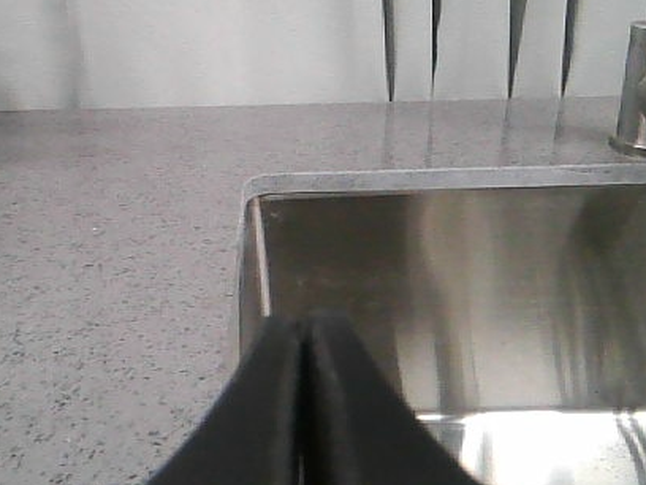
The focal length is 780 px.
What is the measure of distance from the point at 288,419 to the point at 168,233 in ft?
1.15

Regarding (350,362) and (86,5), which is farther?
(86,5)

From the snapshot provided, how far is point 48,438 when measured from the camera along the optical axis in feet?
0.91

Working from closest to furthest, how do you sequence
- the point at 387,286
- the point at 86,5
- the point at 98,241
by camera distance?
the point at 98,241, the point at 387,286, the point at 86,5

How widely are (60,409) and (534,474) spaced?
1.227 ft

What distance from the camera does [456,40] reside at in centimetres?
63.5

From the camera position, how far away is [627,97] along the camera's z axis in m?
0.53

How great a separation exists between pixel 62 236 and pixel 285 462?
372 mm

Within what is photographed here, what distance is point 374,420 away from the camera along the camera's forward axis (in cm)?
8.7

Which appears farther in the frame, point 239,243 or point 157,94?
point 157,94

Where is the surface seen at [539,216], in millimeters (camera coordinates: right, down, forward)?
(145, -18, 529)

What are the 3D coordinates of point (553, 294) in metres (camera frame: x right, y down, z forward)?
(0.157, 0.035, 0.544)

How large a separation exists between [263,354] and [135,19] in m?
0.57

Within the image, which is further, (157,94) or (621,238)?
(157,94)

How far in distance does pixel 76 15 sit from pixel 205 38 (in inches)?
4.07

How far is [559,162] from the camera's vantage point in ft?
1.74

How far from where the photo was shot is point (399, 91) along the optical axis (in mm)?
653

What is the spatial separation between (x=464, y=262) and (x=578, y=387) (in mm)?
146

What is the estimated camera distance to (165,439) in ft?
0.91

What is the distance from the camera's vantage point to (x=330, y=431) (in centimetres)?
8.6

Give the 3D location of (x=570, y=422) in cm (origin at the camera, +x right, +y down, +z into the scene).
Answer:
(18.1, 13.1, 59.6)

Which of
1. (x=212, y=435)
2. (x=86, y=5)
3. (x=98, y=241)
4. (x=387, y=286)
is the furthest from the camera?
(x=86, y=5)

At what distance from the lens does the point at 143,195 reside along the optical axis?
477 mm
